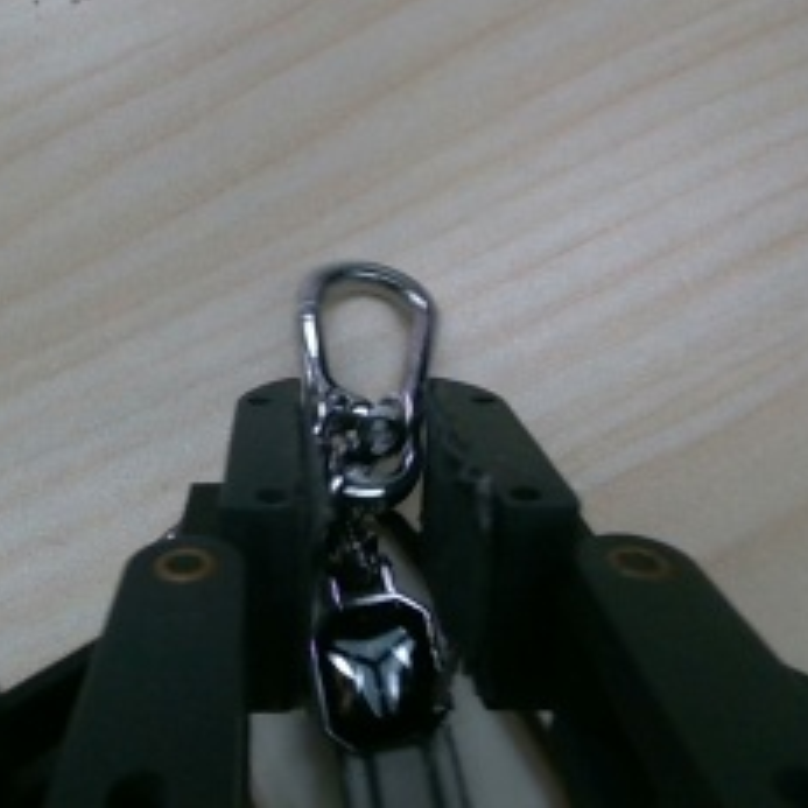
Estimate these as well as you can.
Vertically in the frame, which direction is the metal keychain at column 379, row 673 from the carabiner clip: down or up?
down
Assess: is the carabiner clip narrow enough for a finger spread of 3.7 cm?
Yes.
